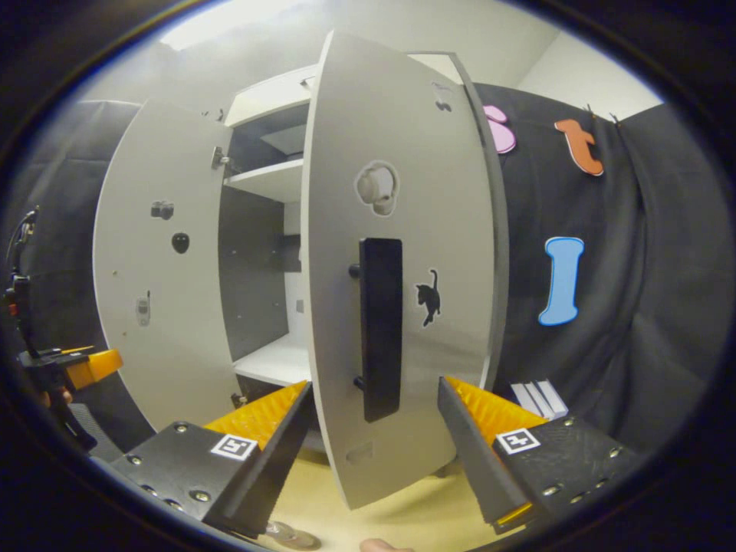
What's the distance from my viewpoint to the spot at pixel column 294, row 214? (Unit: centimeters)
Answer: 62.4
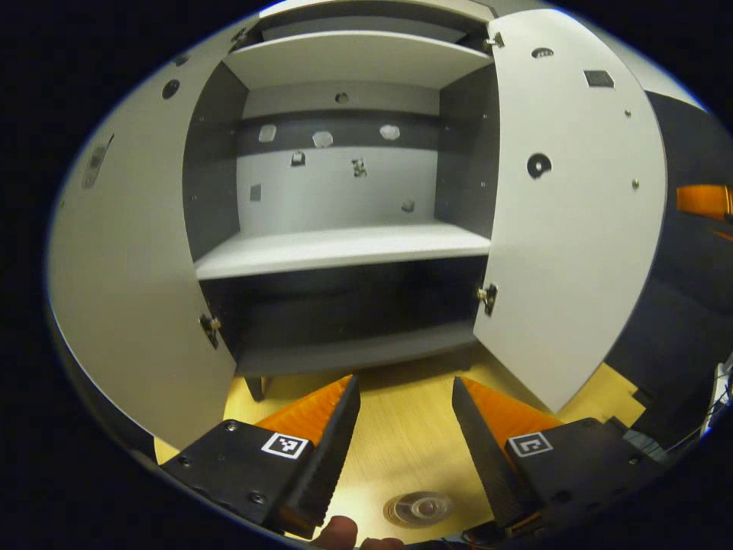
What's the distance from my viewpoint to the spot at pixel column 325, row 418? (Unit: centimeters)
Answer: 9.4
